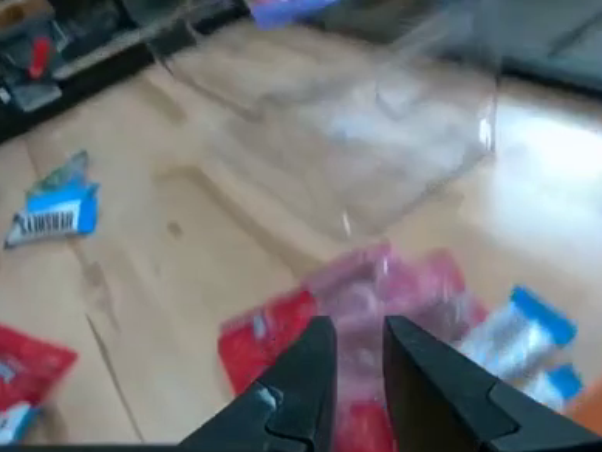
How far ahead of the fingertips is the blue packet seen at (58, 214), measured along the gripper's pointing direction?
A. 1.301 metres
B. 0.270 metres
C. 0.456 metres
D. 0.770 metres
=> B.
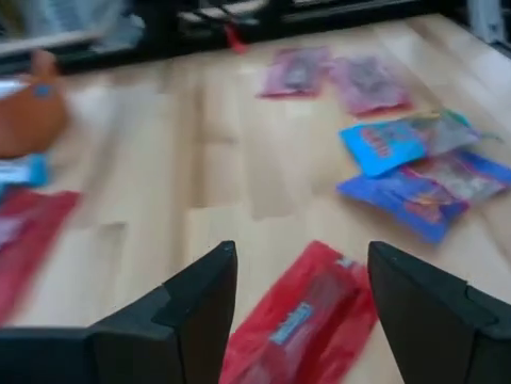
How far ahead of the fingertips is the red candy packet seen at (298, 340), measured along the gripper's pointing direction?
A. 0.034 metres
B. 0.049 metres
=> A.
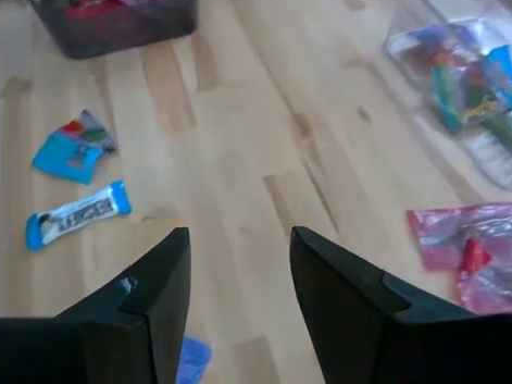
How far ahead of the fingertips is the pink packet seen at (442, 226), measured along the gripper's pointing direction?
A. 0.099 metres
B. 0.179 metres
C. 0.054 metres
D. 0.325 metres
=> B.
